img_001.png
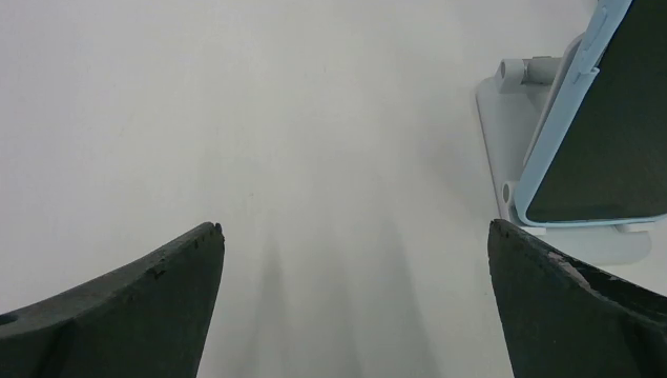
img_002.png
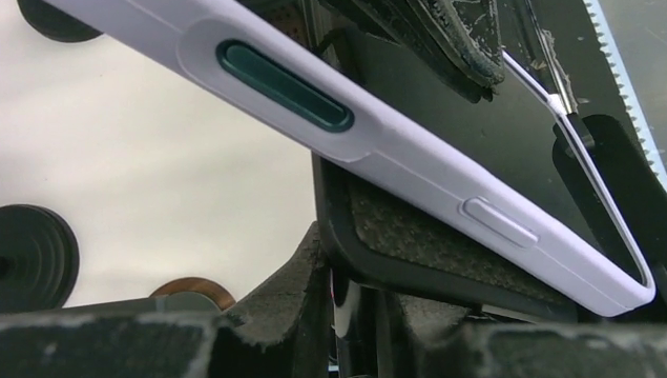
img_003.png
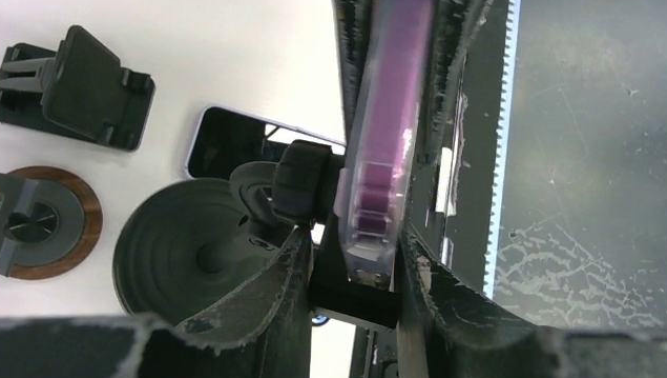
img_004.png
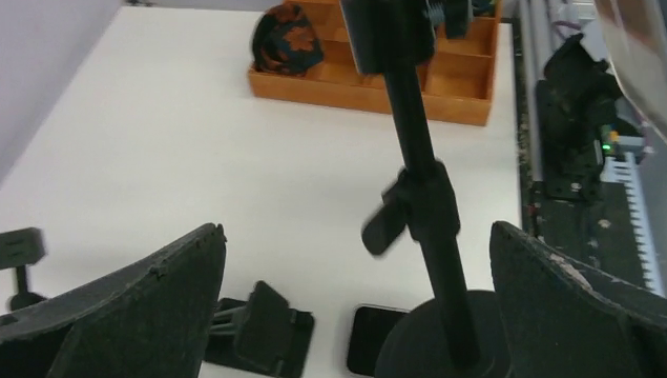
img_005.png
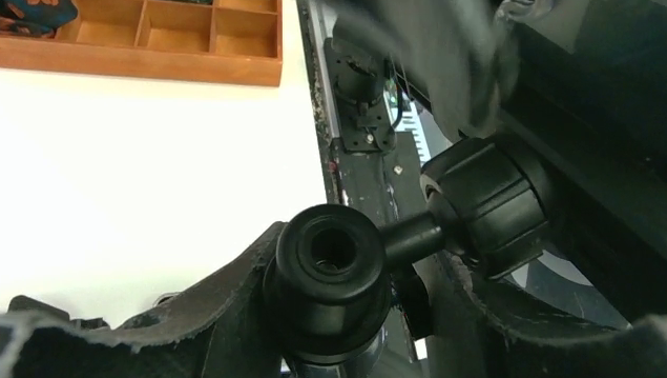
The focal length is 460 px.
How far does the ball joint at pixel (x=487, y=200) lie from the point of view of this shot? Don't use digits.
Eleven centimetres.
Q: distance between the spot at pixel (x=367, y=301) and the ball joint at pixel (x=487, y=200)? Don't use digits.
Four centimetres.
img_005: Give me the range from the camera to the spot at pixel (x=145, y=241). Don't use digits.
Forty-eight centimetres.
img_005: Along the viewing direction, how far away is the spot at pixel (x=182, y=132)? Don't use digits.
Fifty-five centimetres.
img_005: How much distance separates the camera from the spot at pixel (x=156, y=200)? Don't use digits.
Fifty centimetres.
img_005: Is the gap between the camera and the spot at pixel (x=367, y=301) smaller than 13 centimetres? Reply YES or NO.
YES.
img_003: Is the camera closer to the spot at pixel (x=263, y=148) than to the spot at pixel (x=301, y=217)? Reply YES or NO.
NO.
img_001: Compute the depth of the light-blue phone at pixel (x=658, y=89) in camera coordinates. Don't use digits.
Thirteen centimetres.
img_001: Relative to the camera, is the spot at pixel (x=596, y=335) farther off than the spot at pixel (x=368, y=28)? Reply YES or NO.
NO.
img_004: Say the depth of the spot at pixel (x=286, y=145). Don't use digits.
Sixty-four centimetres.
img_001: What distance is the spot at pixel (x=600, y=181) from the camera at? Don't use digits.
Seventeen centimetres.
